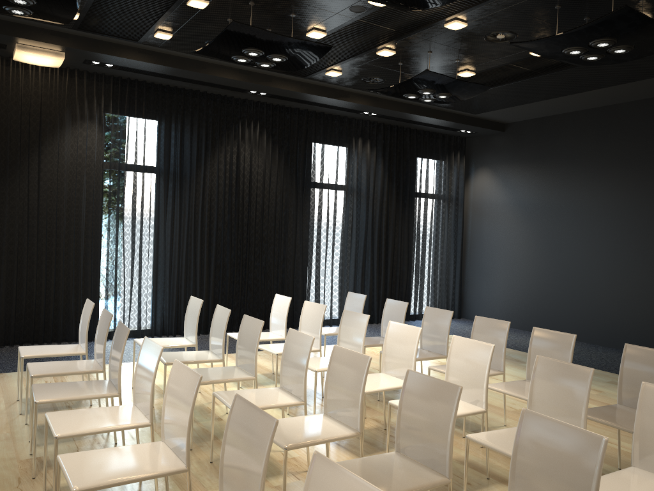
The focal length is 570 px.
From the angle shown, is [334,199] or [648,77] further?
[334,199]

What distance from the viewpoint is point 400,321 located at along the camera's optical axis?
5814mm

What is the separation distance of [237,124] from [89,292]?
3.12 metres

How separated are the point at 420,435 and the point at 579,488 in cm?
84

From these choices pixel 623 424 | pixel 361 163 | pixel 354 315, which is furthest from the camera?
pixel 361 163

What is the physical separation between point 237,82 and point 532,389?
575 centimetres

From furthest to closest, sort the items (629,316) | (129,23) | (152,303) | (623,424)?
(629,316) > (152,303) > (129,23) > (623,424)

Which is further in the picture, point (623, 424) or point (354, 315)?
point (354, 315)

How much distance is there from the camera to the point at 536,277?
9657 millimetres

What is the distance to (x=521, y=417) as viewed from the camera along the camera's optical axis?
7.43 feet

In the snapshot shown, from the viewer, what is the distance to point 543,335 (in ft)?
14.3

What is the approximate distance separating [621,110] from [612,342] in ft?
11.4

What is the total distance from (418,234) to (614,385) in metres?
4.59

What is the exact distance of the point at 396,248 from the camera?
10034 millimetres

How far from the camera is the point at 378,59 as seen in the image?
6.87 m

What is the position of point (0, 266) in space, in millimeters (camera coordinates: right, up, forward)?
(-3901, -255, 6763)

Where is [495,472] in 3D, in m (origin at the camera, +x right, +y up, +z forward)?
(1.12, -1.51, 3.77)

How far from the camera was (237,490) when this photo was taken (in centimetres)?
215

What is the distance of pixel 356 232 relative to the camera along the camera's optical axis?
373 inches

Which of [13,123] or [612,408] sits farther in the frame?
[13,123]

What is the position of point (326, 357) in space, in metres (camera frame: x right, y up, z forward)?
(0.00, -0.97, 4.90)

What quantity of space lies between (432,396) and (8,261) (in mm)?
6064

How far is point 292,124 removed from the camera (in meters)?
8.85
